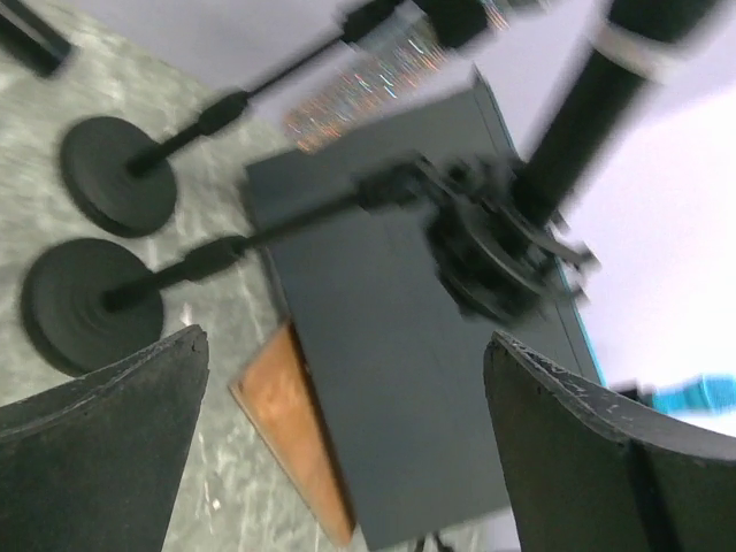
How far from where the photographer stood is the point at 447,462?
51.3 cm

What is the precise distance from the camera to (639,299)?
841 mm

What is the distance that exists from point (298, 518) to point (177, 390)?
16.70 inches

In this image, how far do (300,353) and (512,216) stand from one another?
14.26 inches

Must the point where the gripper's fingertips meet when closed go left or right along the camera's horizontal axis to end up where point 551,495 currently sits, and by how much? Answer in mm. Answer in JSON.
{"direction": "right", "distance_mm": 42}

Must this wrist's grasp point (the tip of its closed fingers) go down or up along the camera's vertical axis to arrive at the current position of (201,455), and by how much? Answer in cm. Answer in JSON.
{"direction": "down", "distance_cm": 13.4}

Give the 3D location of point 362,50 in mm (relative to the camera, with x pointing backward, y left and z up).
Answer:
(-344, 4, 156)

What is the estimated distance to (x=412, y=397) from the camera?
522 millimetres

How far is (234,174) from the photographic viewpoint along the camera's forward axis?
0.573 meters

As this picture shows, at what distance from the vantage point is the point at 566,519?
0.088 m

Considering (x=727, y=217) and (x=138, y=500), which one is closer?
(x=138, y=500)

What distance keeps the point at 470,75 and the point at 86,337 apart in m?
0.559

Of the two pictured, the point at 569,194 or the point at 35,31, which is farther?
the point at 35,31

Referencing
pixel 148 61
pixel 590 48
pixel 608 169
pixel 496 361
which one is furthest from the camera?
pixel 608 169

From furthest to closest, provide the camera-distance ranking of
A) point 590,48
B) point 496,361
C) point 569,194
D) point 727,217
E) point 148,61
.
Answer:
1. point 727,217
2. point 148,61
3. point 569,194
4. point 590,48
5. point 496,361

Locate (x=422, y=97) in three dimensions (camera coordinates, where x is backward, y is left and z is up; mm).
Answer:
(-688, -76, 247)

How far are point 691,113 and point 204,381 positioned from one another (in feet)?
3.202

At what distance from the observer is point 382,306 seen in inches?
20.99

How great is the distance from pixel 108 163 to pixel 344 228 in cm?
23.7

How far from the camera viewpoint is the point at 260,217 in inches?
21.64

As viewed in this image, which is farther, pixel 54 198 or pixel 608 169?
pixel 608 169

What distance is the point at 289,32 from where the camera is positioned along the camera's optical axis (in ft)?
1.756

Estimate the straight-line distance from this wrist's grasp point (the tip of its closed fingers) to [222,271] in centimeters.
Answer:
19.0

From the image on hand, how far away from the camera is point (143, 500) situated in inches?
4.11

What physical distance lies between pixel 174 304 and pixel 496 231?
313 mm

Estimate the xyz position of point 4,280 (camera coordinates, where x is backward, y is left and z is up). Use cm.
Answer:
(-32.5, 24.2, -0.3)

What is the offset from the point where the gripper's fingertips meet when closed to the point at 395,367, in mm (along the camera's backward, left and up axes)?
(-377, -35, -78)
